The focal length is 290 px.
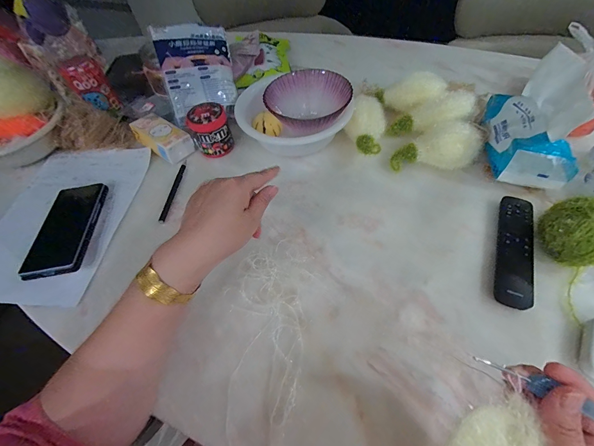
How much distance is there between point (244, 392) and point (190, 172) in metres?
0.371

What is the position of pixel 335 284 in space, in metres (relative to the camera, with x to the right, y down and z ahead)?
(0.050, 0.080, 0.378)

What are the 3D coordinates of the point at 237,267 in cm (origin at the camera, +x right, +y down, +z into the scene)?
(-7.7, 5.8, 38.2)

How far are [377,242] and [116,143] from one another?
1.723ft

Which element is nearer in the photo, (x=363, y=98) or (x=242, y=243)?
(x=242, y=243)

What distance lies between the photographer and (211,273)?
1.229 ft

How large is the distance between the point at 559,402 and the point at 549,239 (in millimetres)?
240

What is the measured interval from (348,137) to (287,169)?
13.0 cm

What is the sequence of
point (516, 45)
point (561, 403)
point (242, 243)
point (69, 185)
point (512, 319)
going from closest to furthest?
point (561, 403), point (242, 243), point (512, 319), point (69, 185), point (516, 45)

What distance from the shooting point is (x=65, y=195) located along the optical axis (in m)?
0.473

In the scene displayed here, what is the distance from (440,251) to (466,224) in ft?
0.209

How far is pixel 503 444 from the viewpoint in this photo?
185 millimetres

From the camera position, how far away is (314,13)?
1.096 meters

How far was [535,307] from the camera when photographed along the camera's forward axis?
343 millimetres

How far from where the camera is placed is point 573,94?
379mm

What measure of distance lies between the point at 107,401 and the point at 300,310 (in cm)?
20.6

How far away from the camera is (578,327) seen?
0.329 metres

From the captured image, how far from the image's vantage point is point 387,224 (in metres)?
0.430

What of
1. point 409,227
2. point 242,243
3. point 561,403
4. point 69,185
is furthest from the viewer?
point 69,185

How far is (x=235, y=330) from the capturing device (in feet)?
1.156

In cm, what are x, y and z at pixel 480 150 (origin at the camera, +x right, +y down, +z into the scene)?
(29.7, -11.7, 46.7)
